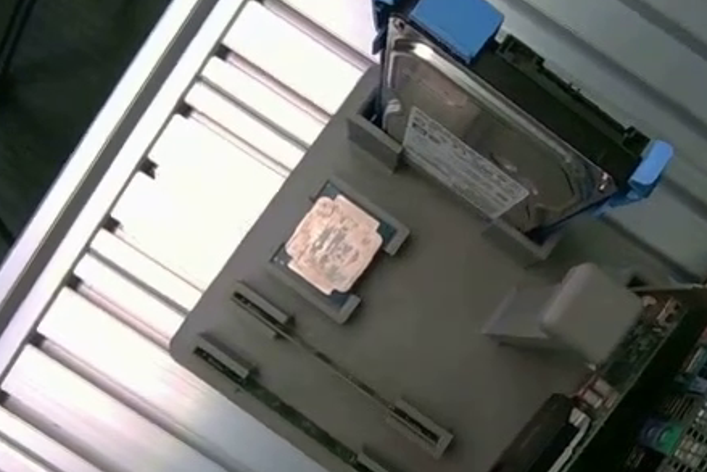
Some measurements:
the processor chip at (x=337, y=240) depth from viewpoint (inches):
13.8
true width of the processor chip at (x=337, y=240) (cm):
4.3
